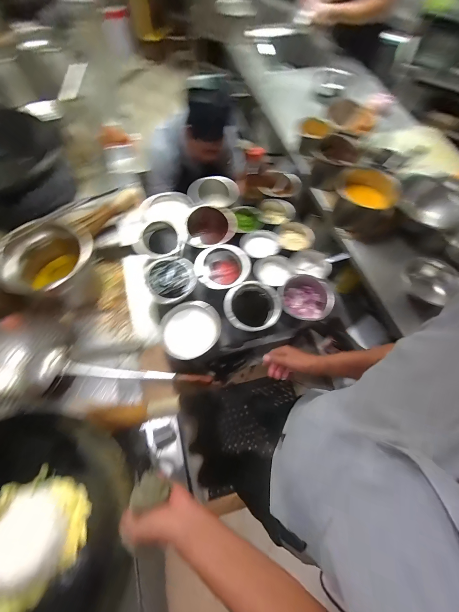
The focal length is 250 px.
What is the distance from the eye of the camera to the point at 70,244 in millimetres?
773

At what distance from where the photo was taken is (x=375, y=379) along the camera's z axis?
1.031 ft

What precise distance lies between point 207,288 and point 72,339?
43.7cm

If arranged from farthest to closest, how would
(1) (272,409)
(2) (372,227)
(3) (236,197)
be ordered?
(1) (272,409), (3) (236,197), (2) (372,227)

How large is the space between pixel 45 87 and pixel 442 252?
2.004m

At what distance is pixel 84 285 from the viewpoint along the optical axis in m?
0.780

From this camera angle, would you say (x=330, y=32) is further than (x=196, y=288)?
Yes

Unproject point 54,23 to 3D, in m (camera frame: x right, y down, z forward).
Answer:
(-1.197, -1.938, 1.688)

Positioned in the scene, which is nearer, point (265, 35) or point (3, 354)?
point (3, 354)

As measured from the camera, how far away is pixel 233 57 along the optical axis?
4.632ft

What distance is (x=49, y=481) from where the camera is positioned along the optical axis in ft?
1.776

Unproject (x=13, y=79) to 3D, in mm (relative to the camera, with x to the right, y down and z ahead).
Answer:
(-1034, -1086, 1179)

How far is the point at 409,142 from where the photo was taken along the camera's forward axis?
1086mm

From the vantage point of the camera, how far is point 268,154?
4.803 ft

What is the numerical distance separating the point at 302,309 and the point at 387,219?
0.421m

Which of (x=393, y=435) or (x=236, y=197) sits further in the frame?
(x=236, y=197)

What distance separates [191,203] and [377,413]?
90.3 centimetres

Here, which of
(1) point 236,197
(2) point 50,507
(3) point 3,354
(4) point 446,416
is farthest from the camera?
(1) point 236,197

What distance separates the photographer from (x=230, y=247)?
807mm

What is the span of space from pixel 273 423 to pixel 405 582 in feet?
4.220

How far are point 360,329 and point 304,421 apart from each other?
2.319ft

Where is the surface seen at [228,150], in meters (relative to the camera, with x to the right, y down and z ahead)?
(-0.006, -0.690, 1.094)

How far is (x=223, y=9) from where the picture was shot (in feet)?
4.618
